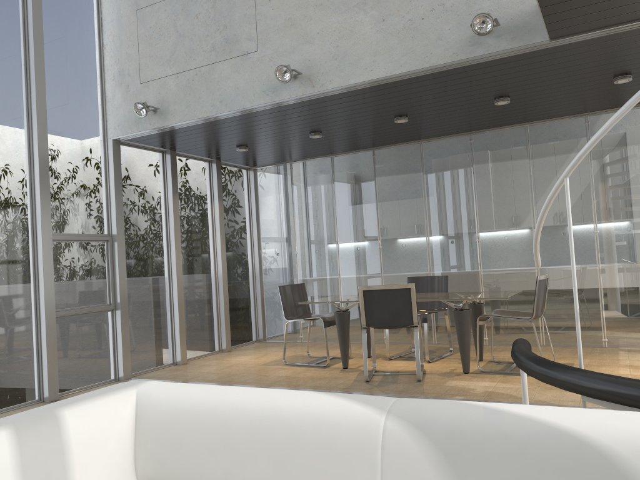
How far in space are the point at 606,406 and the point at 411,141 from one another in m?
5.58

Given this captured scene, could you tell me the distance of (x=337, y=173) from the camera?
7970 mm

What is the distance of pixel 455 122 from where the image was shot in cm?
643

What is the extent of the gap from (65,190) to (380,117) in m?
3.39

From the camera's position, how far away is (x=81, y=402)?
2089mm

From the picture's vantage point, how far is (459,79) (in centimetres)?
486

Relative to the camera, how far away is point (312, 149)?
24.6 ft

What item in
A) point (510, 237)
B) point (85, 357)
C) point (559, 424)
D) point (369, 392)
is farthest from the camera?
point (510, 237)

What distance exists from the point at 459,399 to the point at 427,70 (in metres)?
2.67

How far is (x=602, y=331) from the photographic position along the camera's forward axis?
6327 mm

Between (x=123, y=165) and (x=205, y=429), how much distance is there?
16.6 ft

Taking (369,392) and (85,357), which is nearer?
(369,392)

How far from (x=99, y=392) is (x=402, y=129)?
519cm

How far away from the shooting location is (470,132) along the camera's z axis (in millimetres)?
7049

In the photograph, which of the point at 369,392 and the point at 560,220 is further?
the point at 560,220

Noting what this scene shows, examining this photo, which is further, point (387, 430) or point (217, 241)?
point (217, 241)

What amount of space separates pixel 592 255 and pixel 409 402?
5422 millimetres

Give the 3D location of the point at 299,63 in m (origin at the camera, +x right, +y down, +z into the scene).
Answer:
(-0.19, -1.61, 5.06)

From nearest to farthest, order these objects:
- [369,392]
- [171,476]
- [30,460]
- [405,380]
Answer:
[30,460], [171,476], [369,392], [405,380]

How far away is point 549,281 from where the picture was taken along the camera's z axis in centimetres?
663

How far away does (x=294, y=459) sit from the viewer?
1.81 metres

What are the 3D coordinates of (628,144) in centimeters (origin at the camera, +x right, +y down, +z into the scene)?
(347, -108, 624)

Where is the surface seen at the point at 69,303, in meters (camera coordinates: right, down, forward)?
(-2.57, 0.65, 5.69)
